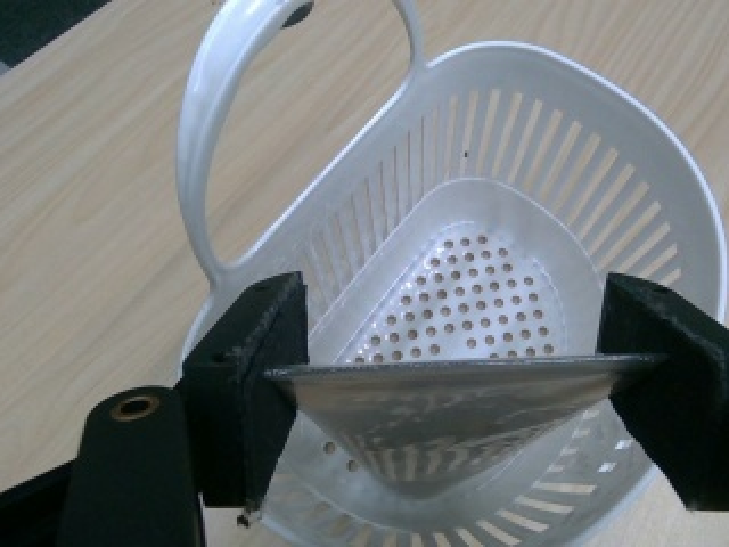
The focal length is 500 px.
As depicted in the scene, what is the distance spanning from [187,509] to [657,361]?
0.070 meters

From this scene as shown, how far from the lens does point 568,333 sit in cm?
21.9

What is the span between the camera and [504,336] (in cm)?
22.3

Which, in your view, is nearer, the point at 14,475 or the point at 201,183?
the point at 201,183

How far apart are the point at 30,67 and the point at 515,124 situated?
0.291 m

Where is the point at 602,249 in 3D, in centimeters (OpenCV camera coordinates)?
(9.6, -1.0, 19.1)

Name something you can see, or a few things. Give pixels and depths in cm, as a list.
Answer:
- white slotted basket (657,194): 15.3 cm

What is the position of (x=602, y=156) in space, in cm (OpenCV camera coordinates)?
(8.5, -4.2, 16.9)

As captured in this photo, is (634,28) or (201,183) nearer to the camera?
(201,183)

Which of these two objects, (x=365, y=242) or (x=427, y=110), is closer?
(x=427, y=110)

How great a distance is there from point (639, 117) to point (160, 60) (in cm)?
27.3

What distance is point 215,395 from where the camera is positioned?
7.1 cm

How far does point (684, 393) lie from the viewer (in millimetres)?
70

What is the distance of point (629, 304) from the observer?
89mm

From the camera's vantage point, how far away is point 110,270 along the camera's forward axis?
0.822 feet

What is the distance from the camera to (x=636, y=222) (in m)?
0.169

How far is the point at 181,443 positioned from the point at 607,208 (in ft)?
0.561

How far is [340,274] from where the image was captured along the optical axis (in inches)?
7.48
